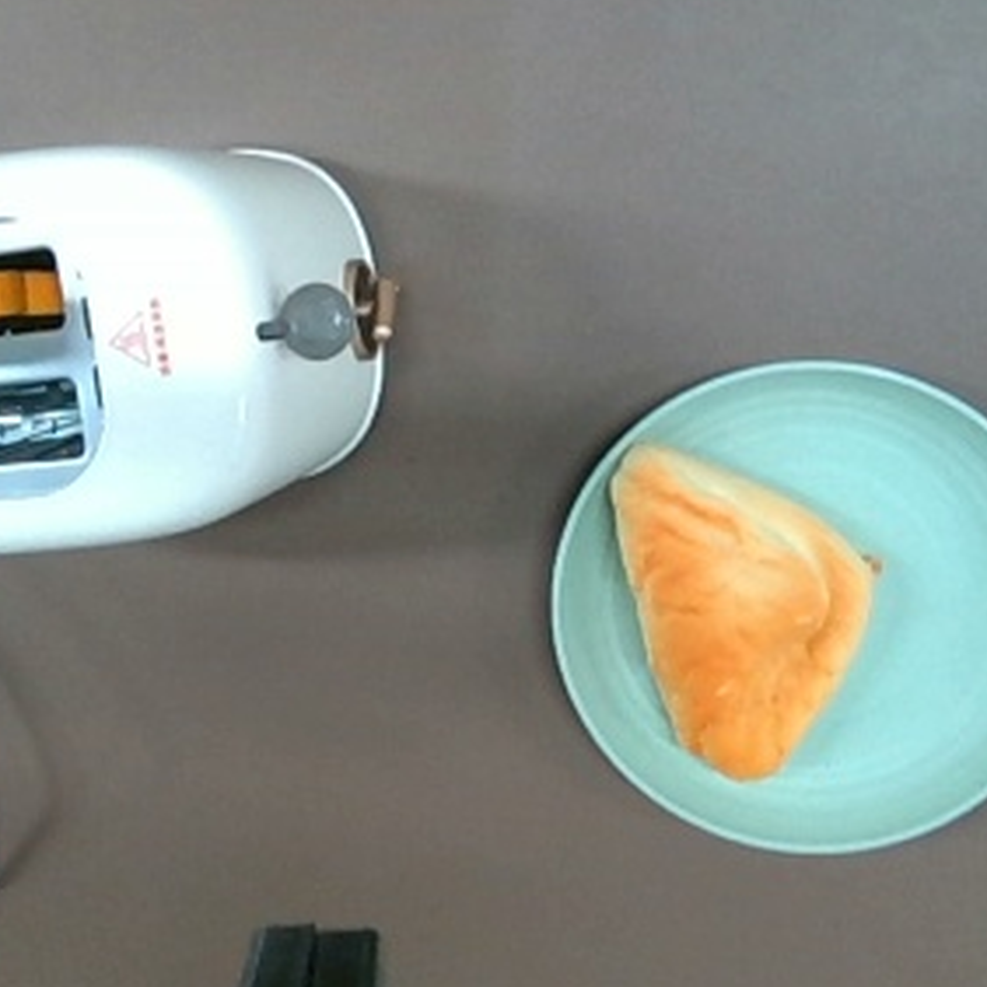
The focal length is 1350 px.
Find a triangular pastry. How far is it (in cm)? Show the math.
Position in the image: (754, 593)
Edge pixels: (629, 572), (842, 679)
Size in the image = √((842 − 629)² + (679 − 572)²) = 238 px
Physical size ≈ 9.5 cm
Depth = focal length × physical size / size in the image = 1350 × 9.5 / 238 = 53.9 cm
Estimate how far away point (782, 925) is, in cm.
57.7
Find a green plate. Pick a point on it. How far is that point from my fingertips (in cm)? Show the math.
Where the fingertips would meet: at (329, 971), depth ≈ 15.5 cm
Green plate: at (964, 670), depth ≈ 53.1 cm
Forward = object depth − fingertip depth = 53.1 − 15.5 = 37.6 cm
Right of the fingertips ≈ 22.7 cm
Down from the fingertips ≈ 1.1 cm
Straight-line distance = √(forward² + right² + down²) = √(37.6² + 22.7² + 1.1²) = 43.9 cm
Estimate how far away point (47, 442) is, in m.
0.45
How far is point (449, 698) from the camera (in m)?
0.59
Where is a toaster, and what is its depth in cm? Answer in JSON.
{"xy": [54, 348], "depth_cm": 43.2}
